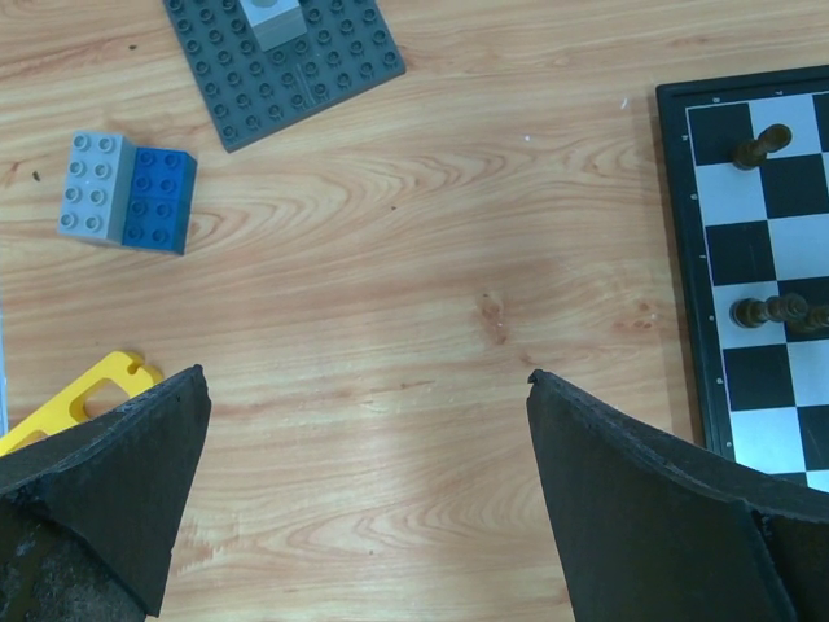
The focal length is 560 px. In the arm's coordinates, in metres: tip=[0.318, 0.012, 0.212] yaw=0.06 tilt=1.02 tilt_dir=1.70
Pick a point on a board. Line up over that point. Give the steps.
Board: pixel (792, 227)
Spot straight below the gripper: (402, 384)
Error right in the image ≈ 0.223 m
Error up in the image ≈ 0.092 m
Image right, in the arm's axes = (cos(yaw), sin(yaw)) = (cos(0.06), sin(0.06)) = (0.998, 0.060)
Image up, in the arm's axes = (-sin(yaw), cos(yaw)) = (-0.060, 0.998)
Move = error right · image right + error up · image up = 0.223 · (0.998, 0.060) + 0.092 · (-0.060, 0.998) = (0.217, 0.105) m
Goal = tip + move = (0.318, 0.012) + (0.217, 0.105) = (0.535, 0.117) m
Length of the move = √(0.217² + 0.105²) = 0.241 m
Lined up before moving (within 0.02 m)? 0.241 ≥ 0.02, so no
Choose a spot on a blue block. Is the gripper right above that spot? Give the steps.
Blue block: pixel (162, 182)
Spot straight below the gripper: (402, 384)
Error right in the image ≈ -0.149 m
Error up in the image ≈ 0.122 m
Image right, in the arm's axes = (cos(yaw), sin(yaw)) = (cos(0.06), sin(0.06)) = (0.998, 0.060)
Image up, in the arm's axes = (-sin(yaw), cos(yaw)) = (-0.060, 0.998)
Move = error right · image right + error up · image up = -0.149 · (0.998, 0.060) + 0.122 · (-0.060, 0.998) = (-0.156, 0.113) m
Goal = tip + move = (0.318, 0.012) + (-0.156, 0.113) = (0.162, 0.125) m
Length of the move = √((-0.156)² + 0.113²) = 0.193 m
Lined up (within 0.02 m)? 0.193 ≥ 0.02, so no
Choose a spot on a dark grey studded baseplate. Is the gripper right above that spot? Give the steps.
Dark grey studded baseplate: pixel (268, 87)
Spot straight below the gripper: (402, 384)
Error right in the image ≈ -0.087 m
Error up in the image ≈ 0.189 m
Image right, in the arm's axes = (cos(yaw), sin(yaw)) = (cos(0.06), sin(0.06)) = (0.998, 0.060)
Image up, in the arm's axes = (-sin(yaw), cos(yaw)) = (-0.060, 0.998)
Move = error right · image right + error up · image up = -0.087 · (0.998, 0.060) + 0.189 · (-0.060, 0.998) = (-0.098, 0.183) m
Goal = tip + move = (0.318, 0.012) + (-0.098, 0.183) = (0.220, 0.195) m
Length of the move = √((-0.098)² + 0.183²) = 0.208 m
Lined up (within 0.02 m)? 0.208 ≥ 0.02, so no
